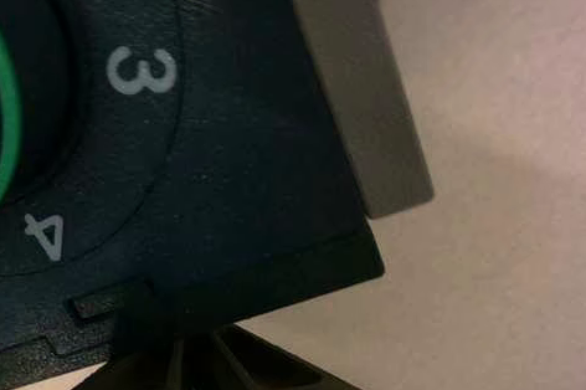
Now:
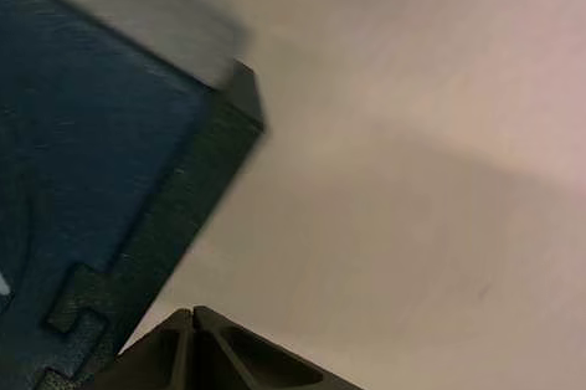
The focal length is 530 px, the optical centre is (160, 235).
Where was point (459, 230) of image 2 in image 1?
out of view
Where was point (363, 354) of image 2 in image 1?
[455, 155]
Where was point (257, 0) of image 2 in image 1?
out of view
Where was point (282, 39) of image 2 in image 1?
out of view
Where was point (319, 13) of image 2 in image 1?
out of view
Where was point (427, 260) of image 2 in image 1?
[558, 14]
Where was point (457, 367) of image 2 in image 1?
[575, 171]
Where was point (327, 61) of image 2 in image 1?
out of view
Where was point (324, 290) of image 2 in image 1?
[416, 62]
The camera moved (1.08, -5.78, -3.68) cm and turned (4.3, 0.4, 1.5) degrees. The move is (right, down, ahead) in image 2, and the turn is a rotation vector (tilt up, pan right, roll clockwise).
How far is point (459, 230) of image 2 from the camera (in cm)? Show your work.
In image 1: out of view, so can't triangulate
Depth by eye: about 17.1 cm
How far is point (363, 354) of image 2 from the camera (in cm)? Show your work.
In image 1: (455, 155)
Lens distortion: small
Corrected for the turn = (455, 155) rotated by (-4.3, -0.4, -1.5) degrees = (446, 188)
Disparity in y = 188 - 354 = -166 px
Pixels from centre = 188 - 235 = -47 px
Depth = (focal length * move down - pixels from centre * move ahead) / disparity = (530 * (-5.78) - (-47) * (-3.68)) / (-166) = (-3063.4 - 172.96) / (-166) = -3236.36 / (-166) = 19.5 cm
